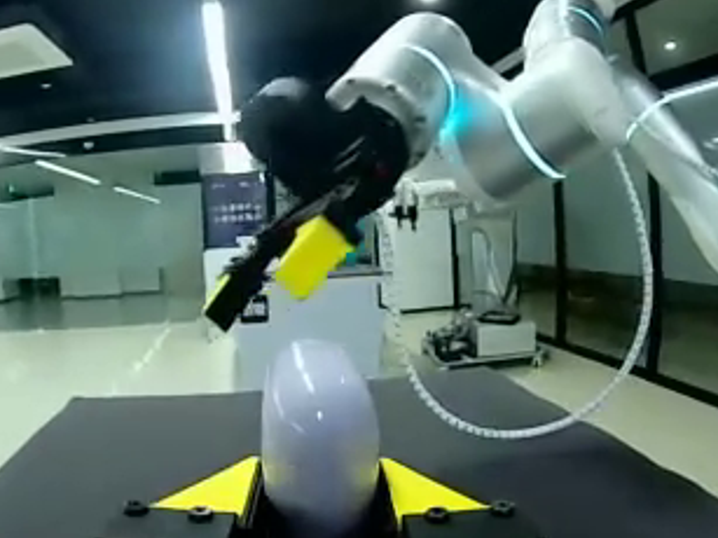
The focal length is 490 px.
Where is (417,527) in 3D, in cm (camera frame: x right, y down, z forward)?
(1.0, 4.3, 7.4)

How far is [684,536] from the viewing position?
0.890 feet

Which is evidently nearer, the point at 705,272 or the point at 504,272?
the point at 705,272

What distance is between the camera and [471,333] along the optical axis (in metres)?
3.132

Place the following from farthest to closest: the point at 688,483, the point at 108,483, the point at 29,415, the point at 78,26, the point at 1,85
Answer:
the point at 1,85 → the point at 78,26 → the point at 29,415 → the point at 108,483 → the point at 688,483

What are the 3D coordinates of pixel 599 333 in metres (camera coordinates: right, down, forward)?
(1.704, 0.444, 3.171)

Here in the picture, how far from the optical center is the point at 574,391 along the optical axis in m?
2.587

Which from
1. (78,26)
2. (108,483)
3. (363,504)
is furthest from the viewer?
(78,26)

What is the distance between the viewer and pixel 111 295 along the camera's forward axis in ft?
14.966

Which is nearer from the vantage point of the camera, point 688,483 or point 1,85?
point 688,483

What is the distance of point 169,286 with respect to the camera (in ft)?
15.345

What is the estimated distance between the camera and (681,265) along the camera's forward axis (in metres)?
2.474

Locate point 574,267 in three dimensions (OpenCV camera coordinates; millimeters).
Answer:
(1607, -15, 3440)

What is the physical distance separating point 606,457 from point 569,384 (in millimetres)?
2548

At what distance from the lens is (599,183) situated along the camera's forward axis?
10.251ft

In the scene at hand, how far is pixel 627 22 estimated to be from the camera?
8.295ft

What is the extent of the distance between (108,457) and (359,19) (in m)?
3.502

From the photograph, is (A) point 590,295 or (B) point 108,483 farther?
(A) point 590,295

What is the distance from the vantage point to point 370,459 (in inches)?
3.65

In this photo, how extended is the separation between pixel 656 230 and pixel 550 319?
4.149 ft

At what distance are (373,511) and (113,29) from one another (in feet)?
12.397

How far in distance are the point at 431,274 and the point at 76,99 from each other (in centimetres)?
371.8

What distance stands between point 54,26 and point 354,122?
11.407ft
